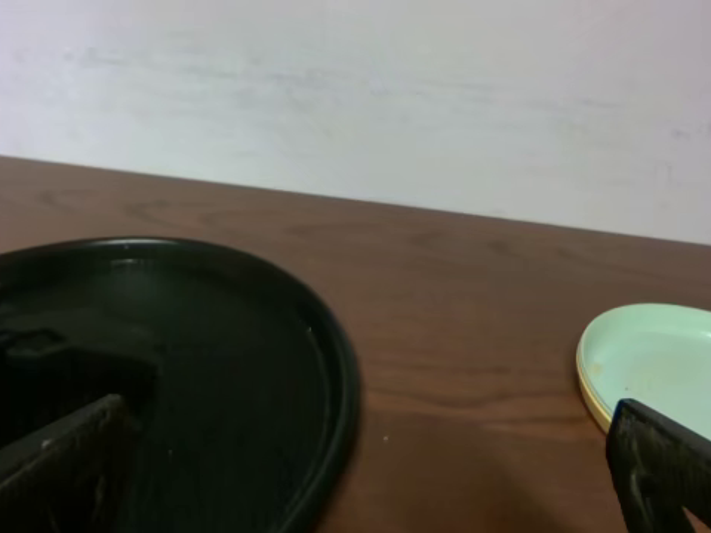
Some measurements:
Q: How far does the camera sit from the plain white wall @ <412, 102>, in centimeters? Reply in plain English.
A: The range from the camera to the plain white wall @ <412, 102> is 54.4 cm.
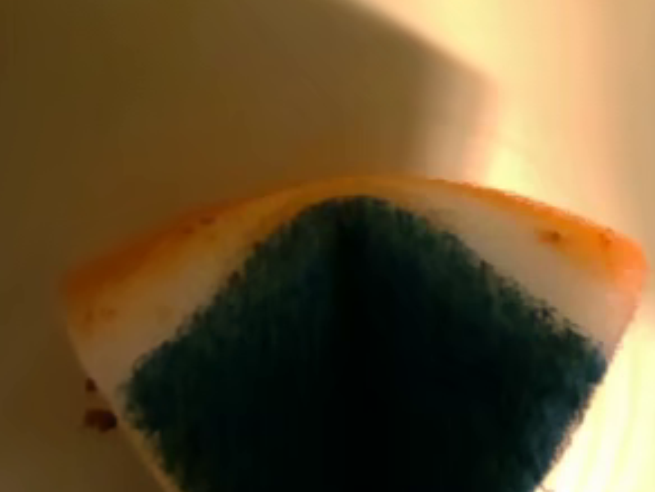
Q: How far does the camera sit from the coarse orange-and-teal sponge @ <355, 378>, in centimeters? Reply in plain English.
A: The range from the camera to the coarse orange-and-teal sponge @ <355, 378> is 6.1 cm.
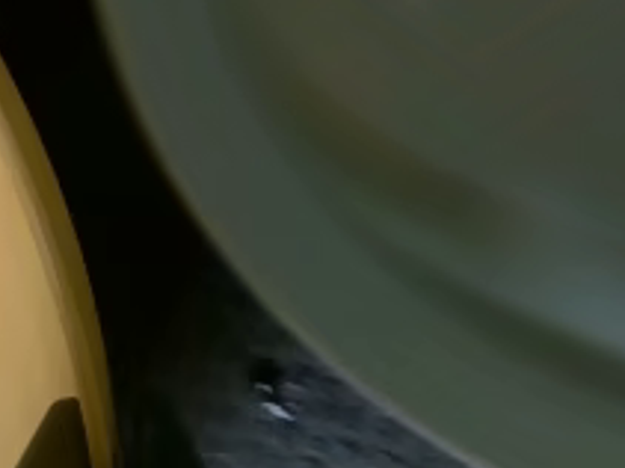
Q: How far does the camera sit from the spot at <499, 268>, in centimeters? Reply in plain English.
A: The range from the camera to the spot at <499, 268> is 13.5 cm.
